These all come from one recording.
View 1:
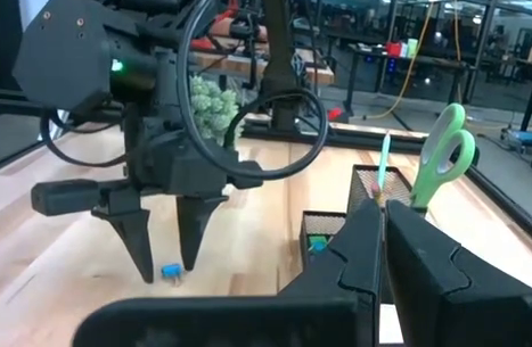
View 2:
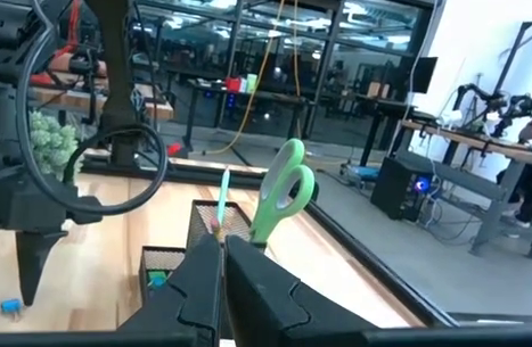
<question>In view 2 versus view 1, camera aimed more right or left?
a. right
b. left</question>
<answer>a</answer>
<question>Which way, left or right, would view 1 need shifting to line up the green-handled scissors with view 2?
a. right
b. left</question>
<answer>b</answer>
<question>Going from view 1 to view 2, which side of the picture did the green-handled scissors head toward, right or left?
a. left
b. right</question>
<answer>a</answer>
